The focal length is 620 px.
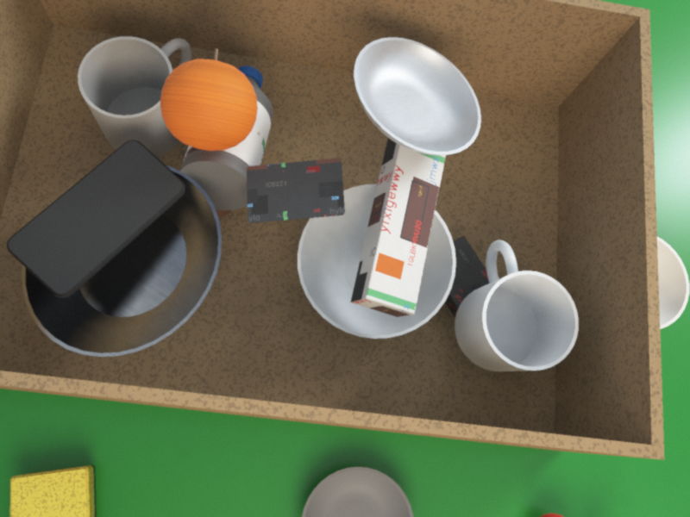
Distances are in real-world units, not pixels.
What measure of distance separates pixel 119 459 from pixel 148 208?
23.9 centimetres

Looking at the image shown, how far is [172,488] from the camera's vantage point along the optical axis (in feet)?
1.897

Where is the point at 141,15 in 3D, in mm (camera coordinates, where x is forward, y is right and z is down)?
(650, -214, -254)

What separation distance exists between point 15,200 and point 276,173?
0.283m

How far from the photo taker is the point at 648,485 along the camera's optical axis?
63.0 cm

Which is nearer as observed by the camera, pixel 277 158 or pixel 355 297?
pixel 355 297

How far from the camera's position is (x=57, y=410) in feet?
1.916

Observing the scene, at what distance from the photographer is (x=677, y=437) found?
2.122 ft

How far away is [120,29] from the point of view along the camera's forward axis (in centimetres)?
67.8

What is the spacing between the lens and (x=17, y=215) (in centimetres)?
62.4

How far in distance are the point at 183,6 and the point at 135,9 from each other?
0.054m

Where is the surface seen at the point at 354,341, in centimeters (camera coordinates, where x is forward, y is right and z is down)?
(63.1, 1.0, 8.5)

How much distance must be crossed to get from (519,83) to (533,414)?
362 mm

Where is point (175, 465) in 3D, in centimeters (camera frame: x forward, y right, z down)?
(58.3, -15.9, 19.5)

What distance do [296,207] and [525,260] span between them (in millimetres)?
277

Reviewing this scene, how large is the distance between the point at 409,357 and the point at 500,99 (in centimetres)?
32.3

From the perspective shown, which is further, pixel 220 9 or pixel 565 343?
pixel 220 9

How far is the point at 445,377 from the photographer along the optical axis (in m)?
0.632

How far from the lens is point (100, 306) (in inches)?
21.50

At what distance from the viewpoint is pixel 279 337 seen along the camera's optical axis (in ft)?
2.044
